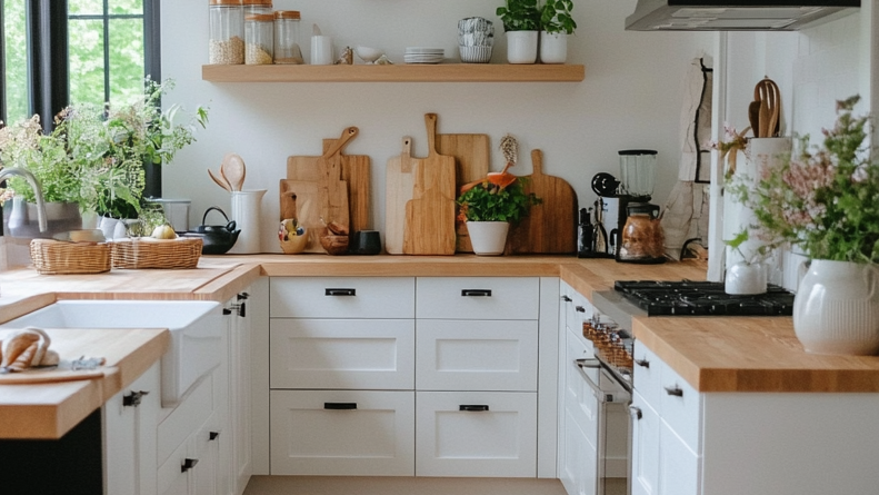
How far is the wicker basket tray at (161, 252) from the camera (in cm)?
450.0
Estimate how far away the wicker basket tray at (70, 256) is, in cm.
434.0
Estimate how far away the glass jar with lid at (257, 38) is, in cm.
508.6
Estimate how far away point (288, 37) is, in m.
5.11
